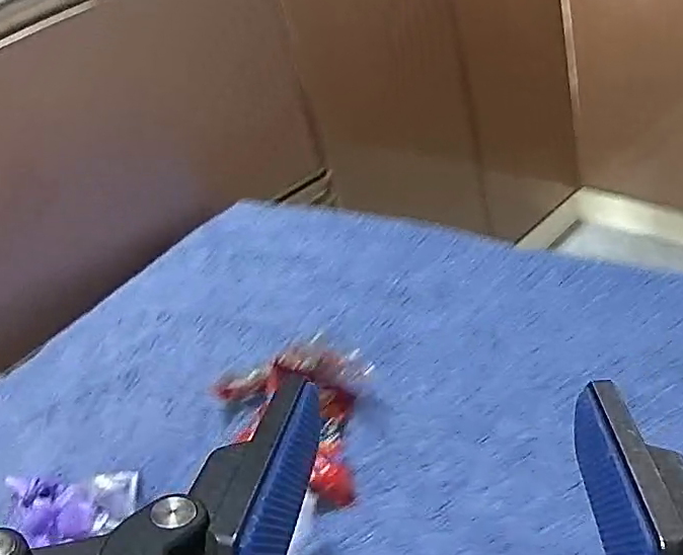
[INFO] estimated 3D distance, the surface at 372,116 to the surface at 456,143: 18.8 cm
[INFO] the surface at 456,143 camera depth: 95.5 cm
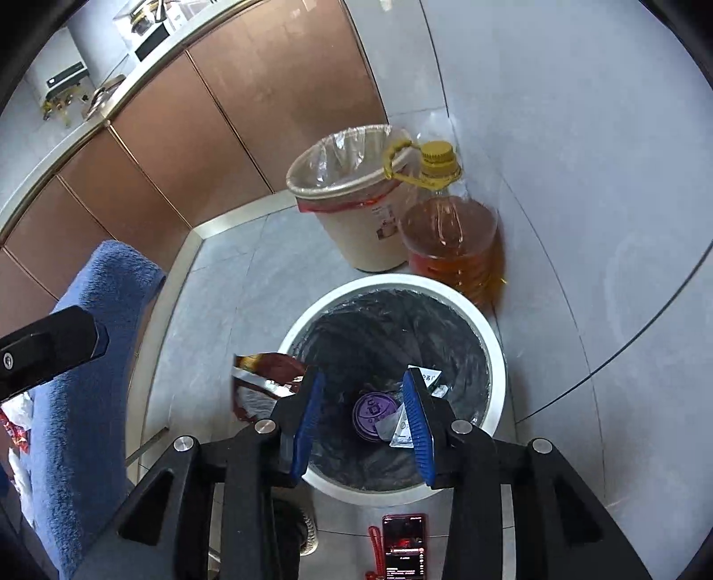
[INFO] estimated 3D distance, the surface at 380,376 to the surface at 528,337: 22.8 cm
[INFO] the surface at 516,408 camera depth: 40.3 cm
